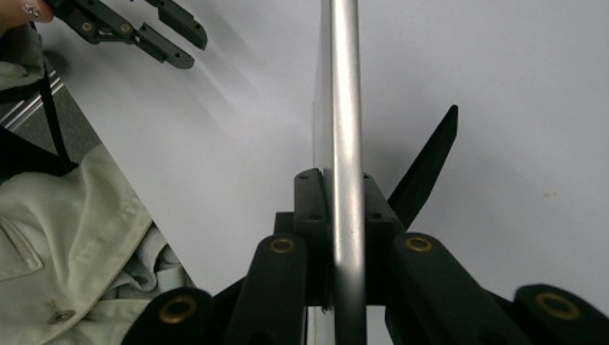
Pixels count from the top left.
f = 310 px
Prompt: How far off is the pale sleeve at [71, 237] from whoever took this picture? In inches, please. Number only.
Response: 11.6

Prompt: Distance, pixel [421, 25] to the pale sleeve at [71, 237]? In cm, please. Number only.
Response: 37.0

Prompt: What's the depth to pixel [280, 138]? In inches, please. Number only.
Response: 10.6

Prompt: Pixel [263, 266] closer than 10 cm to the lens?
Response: yes

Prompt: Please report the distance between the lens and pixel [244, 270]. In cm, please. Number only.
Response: 25.9

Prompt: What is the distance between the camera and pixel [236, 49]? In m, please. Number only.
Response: 0.291

